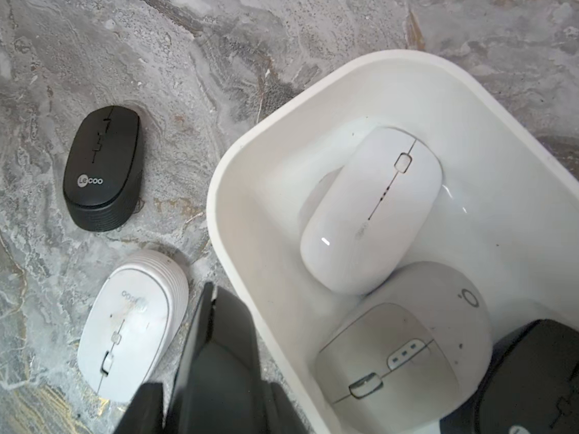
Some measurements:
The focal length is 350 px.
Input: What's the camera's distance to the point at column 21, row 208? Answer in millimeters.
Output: 253 mm
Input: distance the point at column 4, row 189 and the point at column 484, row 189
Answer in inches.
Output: 14.5 in
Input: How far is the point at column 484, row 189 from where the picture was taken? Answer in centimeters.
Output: 24.9 cm
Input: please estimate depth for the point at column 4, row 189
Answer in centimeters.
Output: 25.5 cm
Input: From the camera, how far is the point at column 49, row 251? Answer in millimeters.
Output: 247 mm
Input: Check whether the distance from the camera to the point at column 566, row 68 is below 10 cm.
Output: no
